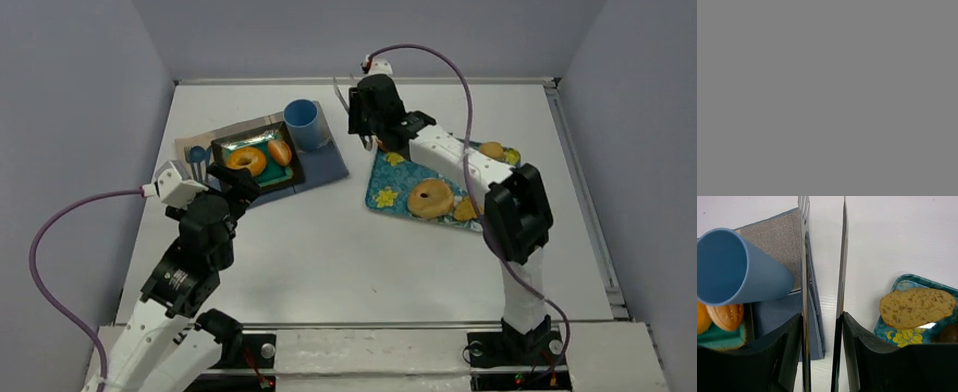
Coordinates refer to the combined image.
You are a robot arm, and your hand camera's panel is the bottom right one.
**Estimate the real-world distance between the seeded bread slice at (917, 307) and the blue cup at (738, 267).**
It comes to 26.7 cm.

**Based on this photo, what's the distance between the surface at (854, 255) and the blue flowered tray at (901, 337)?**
Roughly 15.5 cm.

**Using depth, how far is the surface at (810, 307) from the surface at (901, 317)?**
Approximately 14.1 cm.

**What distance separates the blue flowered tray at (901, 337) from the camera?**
I'd estimate 25.0 cm.

